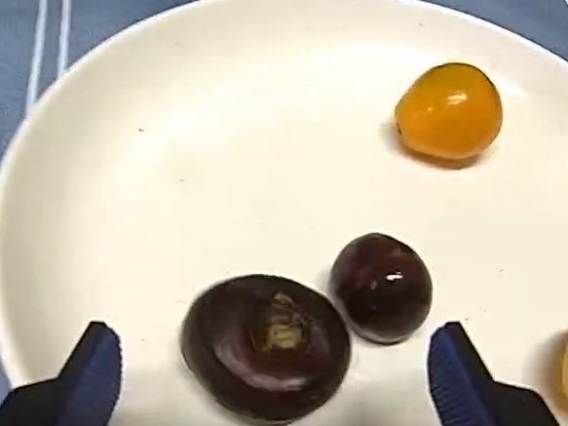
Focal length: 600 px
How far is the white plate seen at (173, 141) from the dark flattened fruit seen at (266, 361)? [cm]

10.4

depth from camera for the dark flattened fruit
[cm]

14.1

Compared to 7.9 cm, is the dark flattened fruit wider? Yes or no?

No

